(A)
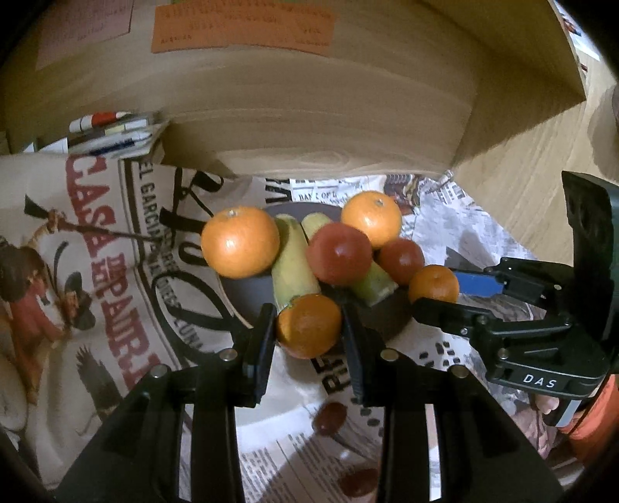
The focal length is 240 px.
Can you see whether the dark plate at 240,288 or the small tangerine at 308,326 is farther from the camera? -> the dark plate
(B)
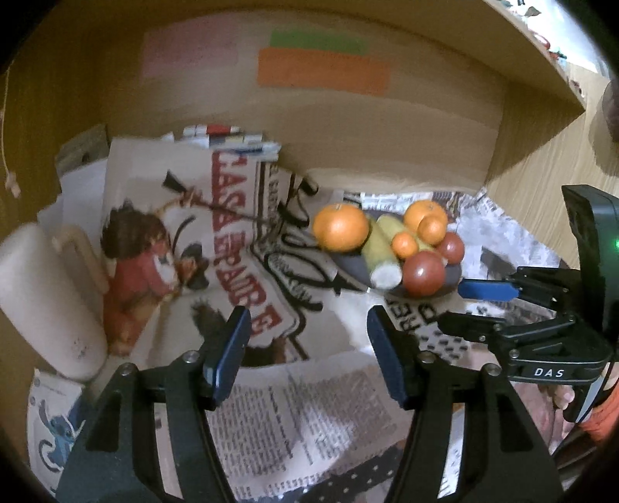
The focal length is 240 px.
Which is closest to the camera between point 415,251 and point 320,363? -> point 320,363
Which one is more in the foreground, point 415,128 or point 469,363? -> point 469,363
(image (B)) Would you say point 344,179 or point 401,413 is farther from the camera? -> point 344,179
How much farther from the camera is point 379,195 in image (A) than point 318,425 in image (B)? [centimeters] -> 9.9 cm
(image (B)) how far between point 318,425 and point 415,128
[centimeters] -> about 43.8 cm
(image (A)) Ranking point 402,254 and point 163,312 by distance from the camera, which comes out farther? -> point 402,254
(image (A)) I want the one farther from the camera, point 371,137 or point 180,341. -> point 371,137
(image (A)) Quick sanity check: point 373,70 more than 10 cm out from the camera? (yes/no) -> yes
